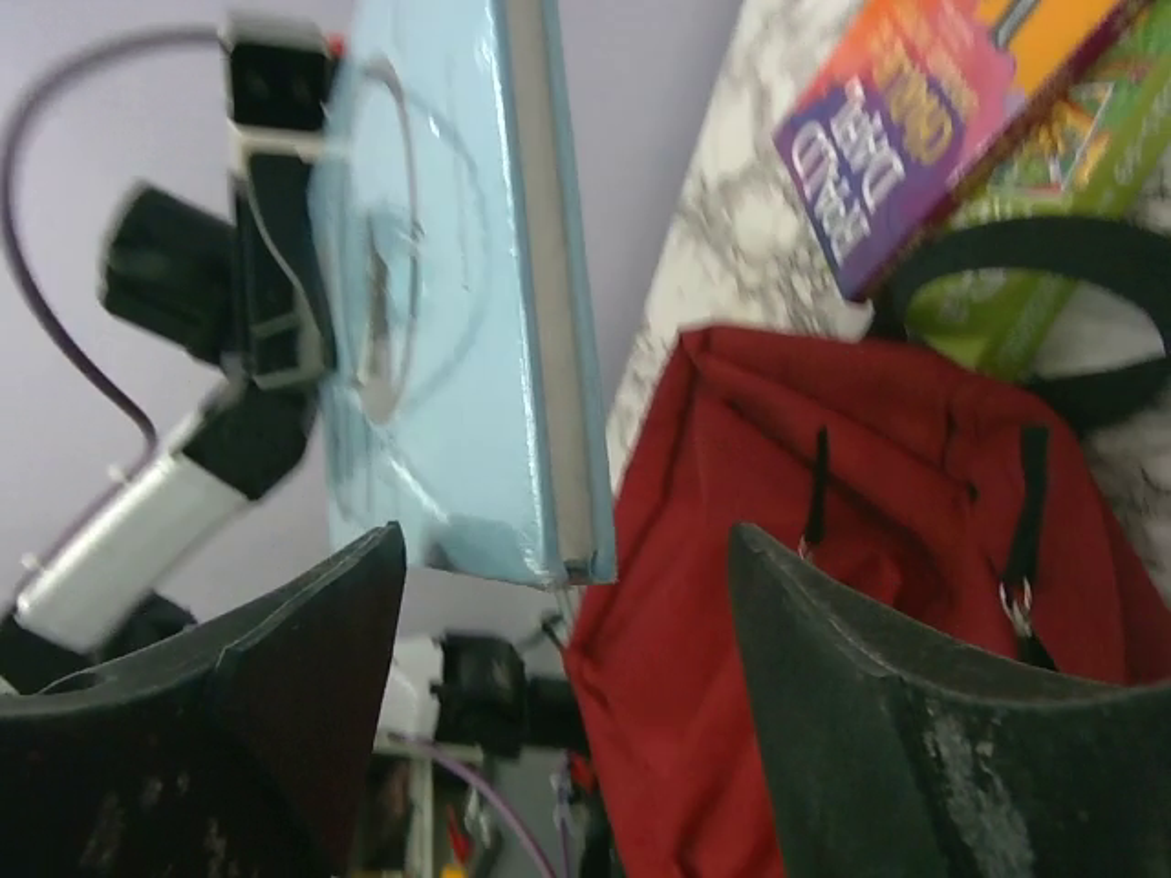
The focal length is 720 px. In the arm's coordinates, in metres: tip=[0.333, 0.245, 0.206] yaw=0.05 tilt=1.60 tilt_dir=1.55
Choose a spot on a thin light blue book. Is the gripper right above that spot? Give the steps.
Thin light blue book: pixel (461, 403)
Going straight down, the gripper lands at: (563, 538)
Offset right in the picture ≈ 0.020 m (measured in the arm's xy plane; from this camera angle, the point appears left of the landing spot)
Offset up in the picture ≈ 0.010 m
Picture right, in the arm's axes = (cos(yaw), sin(yaw)) = (cos(0.05), sin(0.05)) = (0.999, 0.050)
Picture up, in the arm's axes = (-sin(yaw), cos(yaw)) = (-0.050, 0.999)
Move = offset right × picture right + offset up × picture up = 0.020 × (0.999, 0.050) + 0.010 × (-0.050, 0.999) = (0.019, 0.011) m
New position = tip + move = (0.333, 0.245) + (0.019, 0.011) = (0.352, 0.256) m
Distance to move = √(0.019² + 0.011²) = 0.022 m
Lined up (within 0.02 m)? 0.022 ≥ 0.02, so no
